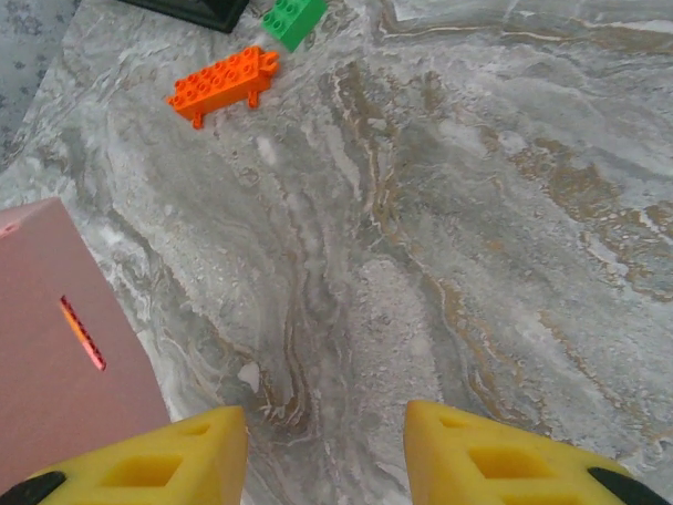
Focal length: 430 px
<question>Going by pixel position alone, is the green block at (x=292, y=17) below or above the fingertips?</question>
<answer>Above.</answer>
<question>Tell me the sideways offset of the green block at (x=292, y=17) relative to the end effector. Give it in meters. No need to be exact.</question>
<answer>Left: 0.02 m.</answer>
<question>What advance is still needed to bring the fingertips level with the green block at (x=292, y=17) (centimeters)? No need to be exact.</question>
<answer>33 cm.</answer>
